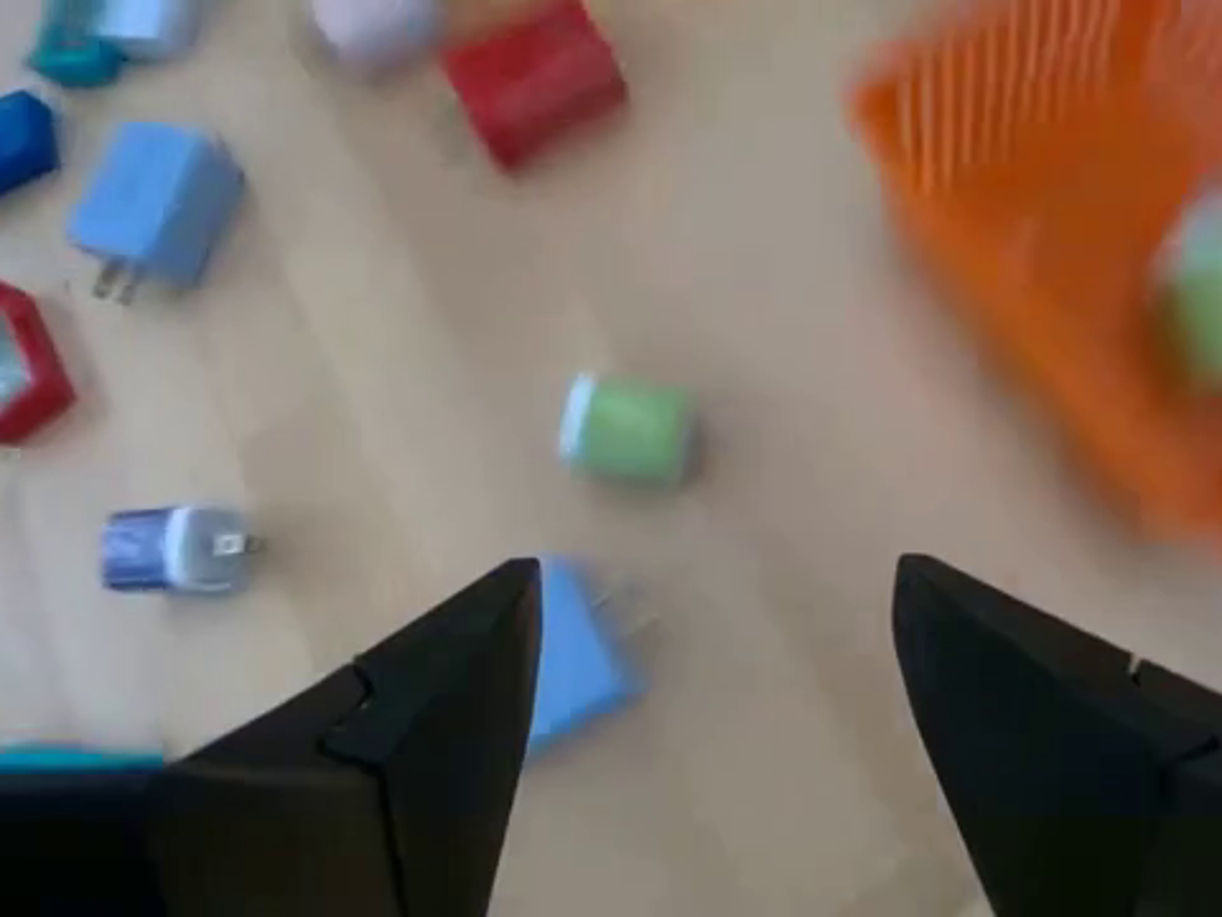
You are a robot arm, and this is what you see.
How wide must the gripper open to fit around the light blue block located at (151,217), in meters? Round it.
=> 0.05 meters
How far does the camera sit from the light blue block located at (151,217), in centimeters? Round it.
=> Looks like 31 centimeters.
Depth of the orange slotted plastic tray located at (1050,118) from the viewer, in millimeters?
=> Close to 253 millimeters.
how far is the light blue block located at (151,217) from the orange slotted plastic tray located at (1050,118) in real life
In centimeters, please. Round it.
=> It comes to 31 centimeters.
